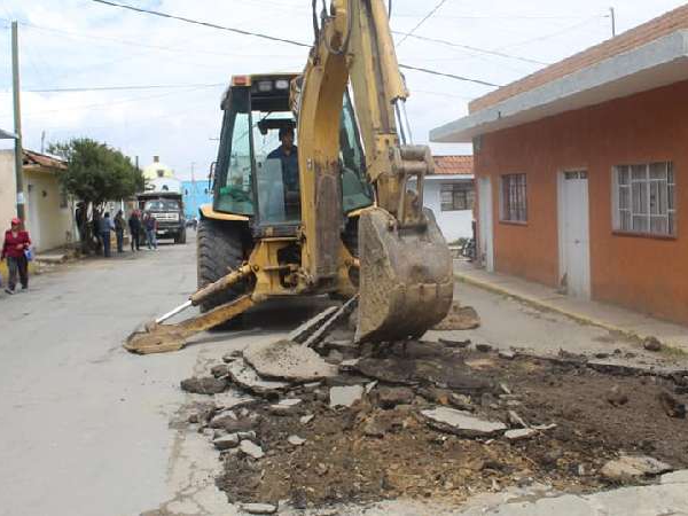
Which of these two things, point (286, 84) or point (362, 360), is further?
point (286, 84)

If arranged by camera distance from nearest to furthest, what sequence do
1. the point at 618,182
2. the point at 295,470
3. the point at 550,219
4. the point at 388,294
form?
the point at 295,470
the point at 388,294
the point at 618,182
the point at 550,219

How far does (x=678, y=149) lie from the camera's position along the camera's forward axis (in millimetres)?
9107

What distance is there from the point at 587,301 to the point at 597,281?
1.35ft

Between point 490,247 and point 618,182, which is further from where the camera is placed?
point 490,247

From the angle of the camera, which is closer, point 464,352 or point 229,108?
point 464,352

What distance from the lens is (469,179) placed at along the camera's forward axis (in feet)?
97.3

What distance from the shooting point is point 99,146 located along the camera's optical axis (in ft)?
92.6

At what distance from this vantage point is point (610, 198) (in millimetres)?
10849

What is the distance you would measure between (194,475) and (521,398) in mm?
2474

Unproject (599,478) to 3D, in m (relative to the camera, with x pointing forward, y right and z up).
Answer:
(4.47, 1.47, -1.27)

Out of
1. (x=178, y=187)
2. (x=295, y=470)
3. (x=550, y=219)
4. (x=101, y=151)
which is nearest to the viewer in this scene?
(x=295, y=470)

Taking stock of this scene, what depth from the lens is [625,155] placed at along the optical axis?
10.3 meters

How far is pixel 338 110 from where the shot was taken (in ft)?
26.1

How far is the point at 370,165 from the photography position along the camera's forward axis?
240 inches

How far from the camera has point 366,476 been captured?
4598mm

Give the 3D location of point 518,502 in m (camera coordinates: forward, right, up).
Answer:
(4.25, 0.96, -1.34)

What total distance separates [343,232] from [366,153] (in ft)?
10.7

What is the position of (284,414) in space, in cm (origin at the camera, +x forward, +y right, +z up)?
(578, -44, -117)

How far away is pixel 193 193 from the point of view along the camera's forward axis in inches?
2765

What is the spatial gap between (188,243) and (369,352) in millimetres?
33421

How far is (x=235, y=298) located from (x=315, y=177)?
7.36ft

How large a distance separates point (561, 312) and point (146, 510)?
302 inches
